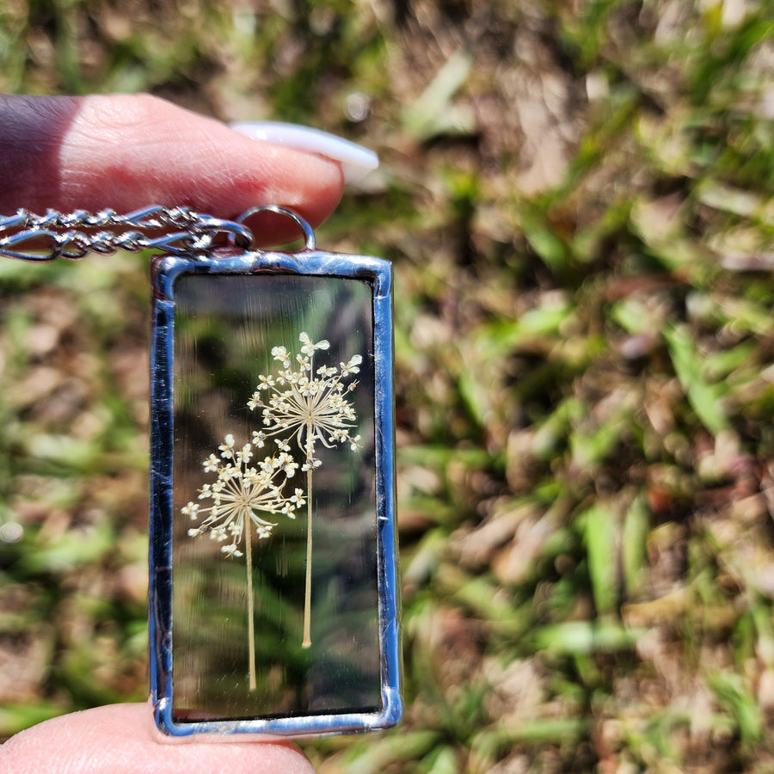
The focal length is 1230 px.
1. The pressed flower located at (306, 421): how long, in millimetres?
32mm.
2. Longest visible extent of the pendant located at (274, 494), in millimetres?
50mm.
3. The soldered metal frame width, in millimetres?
25mm.
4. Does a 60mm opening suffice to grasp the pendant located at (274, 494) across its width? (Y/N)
Y.
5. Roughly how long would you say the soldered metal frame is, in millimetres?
50mm.
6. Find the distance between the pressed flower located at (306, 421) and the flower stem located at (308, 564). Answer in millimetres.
15mm.
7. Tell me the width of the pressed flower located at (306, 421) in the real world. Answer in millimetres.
10mm.
